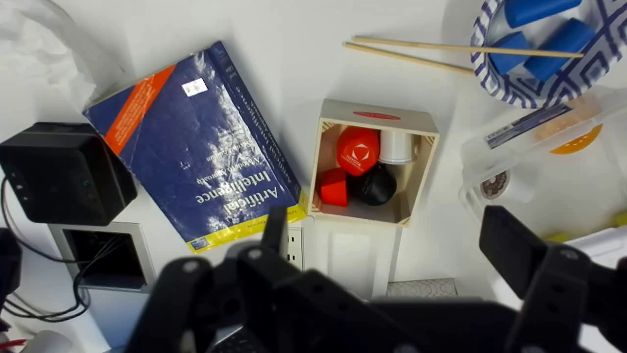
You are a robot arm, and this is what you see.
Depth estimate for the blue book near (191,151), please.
43.6cm
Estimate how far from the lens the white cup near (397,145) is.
42.0cm
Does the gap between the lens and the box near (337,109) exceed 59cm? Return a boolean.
false
